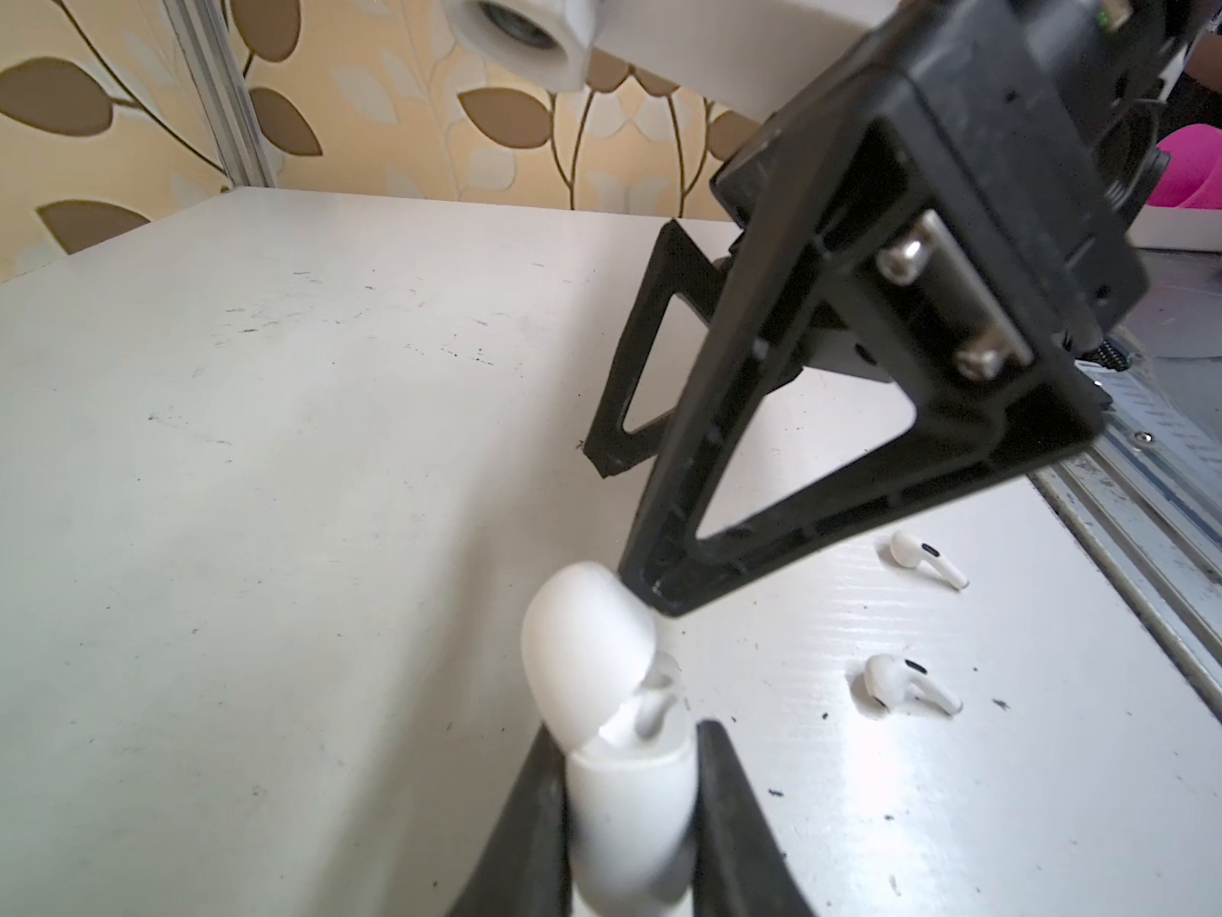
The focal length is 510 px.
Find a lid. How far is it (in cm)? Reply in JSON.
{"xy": [580, 635], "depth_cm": 8.2}
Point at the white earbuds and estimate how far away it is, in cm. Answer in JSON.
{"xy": [905, 686], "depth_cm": 17.7}
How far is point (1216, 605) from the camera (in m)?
0.219
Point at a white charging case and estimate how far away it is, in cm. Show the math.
Location: (632, 785)
Edge pixels: (563, 754), (696, 726)
Size in the image = sqrt((696 - 563)^2 + (754 - 726)^2) = 136 px
True size ≈ 2.0 cm
Depth = focal length * true size / size in the image = 510 * 2.0 / 136 = 7.5 cm
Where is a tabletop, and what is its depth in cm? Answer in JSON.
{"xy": [220, 476], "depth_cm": 24.8}
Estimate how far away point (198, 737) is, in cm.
16.2
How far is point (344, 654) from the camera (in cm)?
18.4
